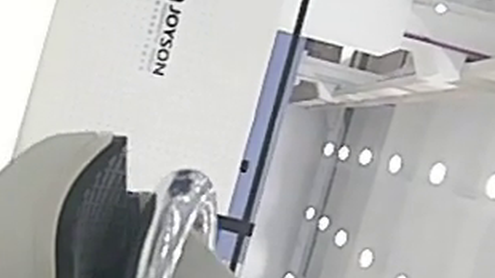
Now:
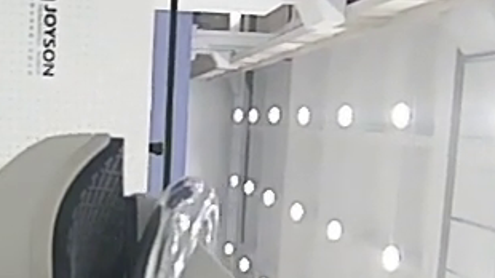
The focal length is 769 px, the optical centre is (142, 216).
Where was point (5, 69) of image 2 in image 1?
[118, 61]
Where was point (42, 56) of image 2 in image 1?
[156, 55]
